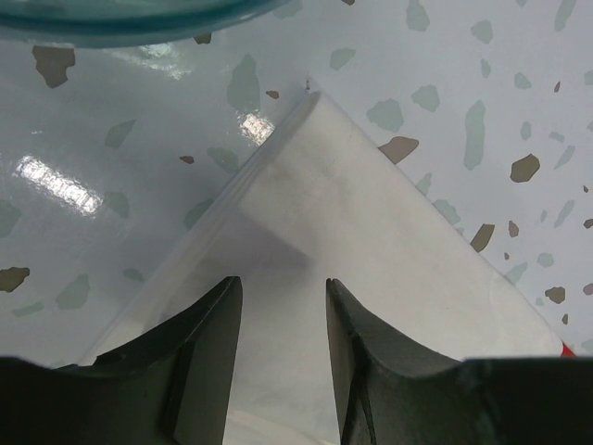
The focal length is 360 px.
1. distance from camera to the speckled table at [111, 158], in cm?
about 13.2 centimetres
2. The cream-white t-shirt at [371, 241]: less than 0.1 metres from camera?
nope
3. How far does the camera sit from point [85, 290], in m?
about 0.143 metres
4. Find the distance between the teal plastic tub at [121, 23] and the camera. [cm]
about 12.2 centimetres
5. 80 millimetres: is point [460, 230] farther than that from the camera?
yep
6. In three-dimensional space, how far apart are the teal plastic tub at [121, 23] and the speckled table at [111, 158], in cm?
about 4.6 centimetres
